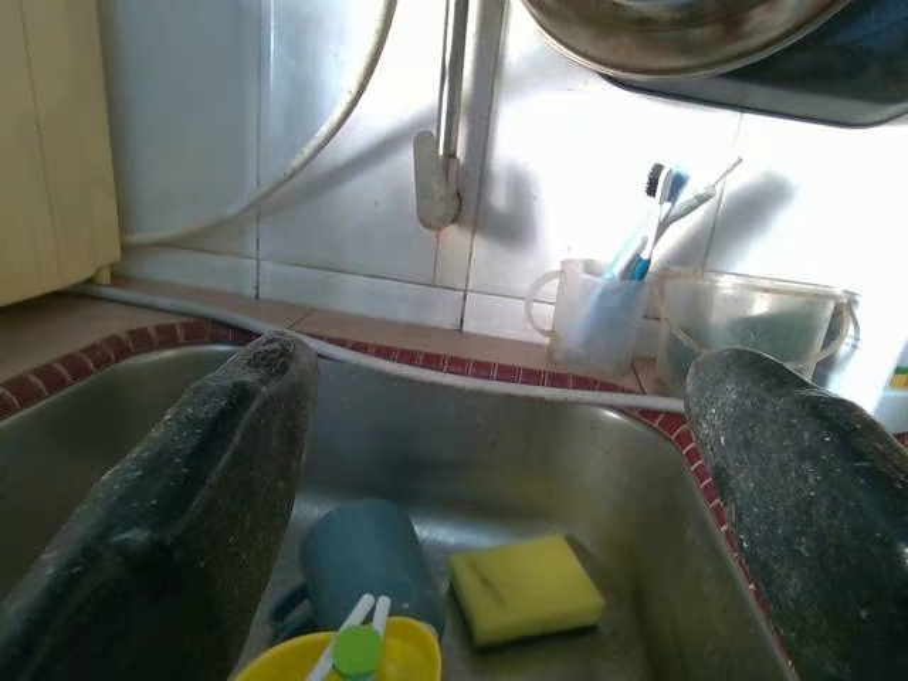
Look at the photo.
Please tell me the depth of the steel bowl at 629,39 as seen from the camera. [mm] Approximately 374 millimeters.
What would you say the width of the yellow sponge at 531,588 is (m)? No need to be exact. Approximately 0.07 meters.
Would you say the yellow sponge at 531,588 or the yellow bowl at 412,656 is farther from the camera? The yellow sponge.
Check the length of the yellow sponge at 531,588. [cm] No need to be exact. Approximately 9 centimeters.
